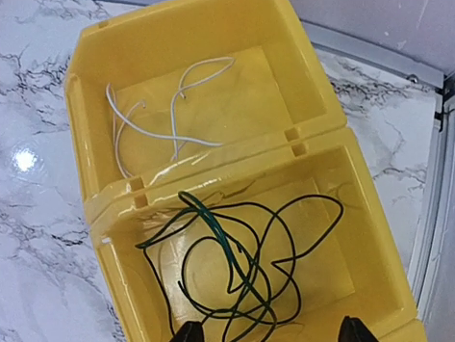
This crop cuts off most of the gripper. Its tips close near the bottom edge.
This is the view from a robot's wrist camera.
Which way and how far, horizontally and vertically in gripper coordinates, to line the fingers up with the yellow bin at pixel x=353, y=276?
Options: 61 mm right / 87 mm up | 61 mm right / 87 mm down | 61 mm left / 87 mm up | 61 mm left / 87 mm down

61 mm right / 87 mm down

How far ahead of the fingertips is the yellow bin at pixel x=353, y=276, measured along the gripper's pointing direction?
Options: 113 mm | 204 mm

113 mm

